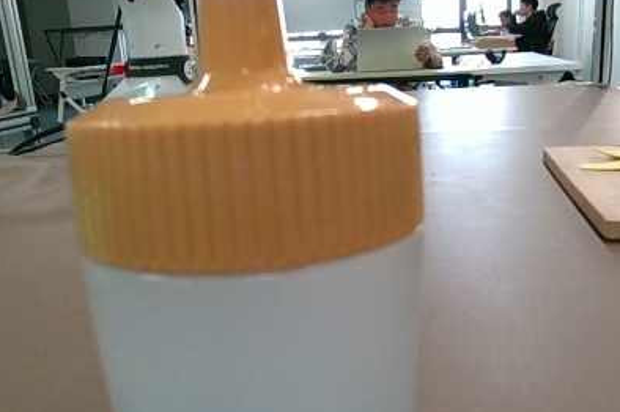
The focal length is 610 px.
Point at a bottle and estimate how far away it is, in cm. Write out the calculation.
Pixel: (257, 379)
Edge pixels: (75, 207), (423, 204)
Size in the image = sqrt((423 - 75)^2 + (207 - 204)^2) = 348 px
True size: about 4.4 cm
Depth = focal length * true size / size in the image = 610 * 4.4 / 348 = 7.7 cm
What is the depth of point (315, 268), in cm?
7.1
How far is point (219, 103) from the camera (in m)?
0.07
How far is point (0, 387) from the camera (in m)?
0.32
